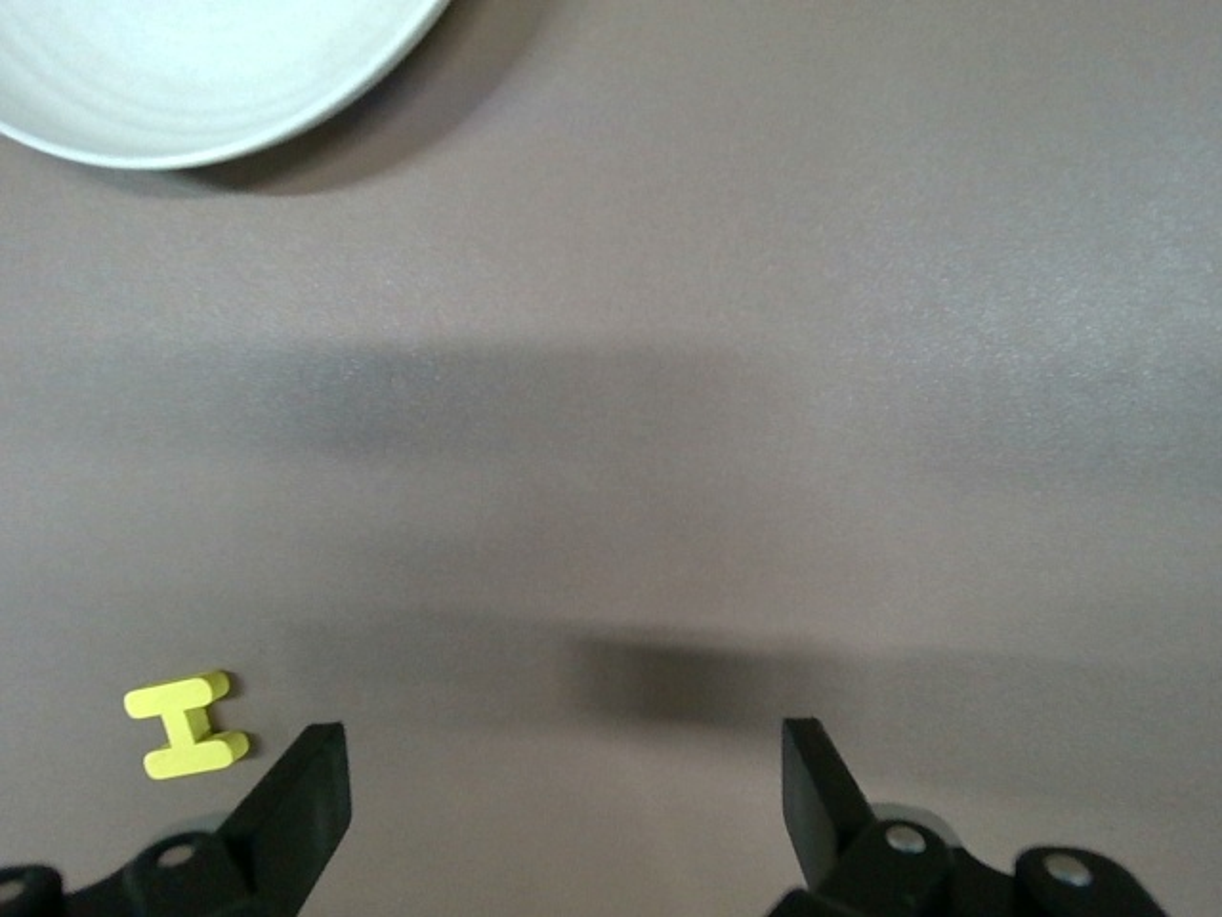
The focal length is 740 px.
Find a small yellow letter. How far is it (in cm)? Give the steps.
Pixel: (197, 749)
Endpoints: (173, 681), (202, 770)
Apparent span = √((202 - 173)² + (770 - 681)²) = 94 px
Actual span ≈ 2.9 cm
Distance from the camera = focal length × actual span / apparent span = 740 × 2.9 / 94 = 22.8 cm
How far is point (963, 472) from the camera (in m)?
0.184
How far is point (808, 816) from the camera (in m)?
0.128
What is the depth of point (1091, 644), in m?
0.184
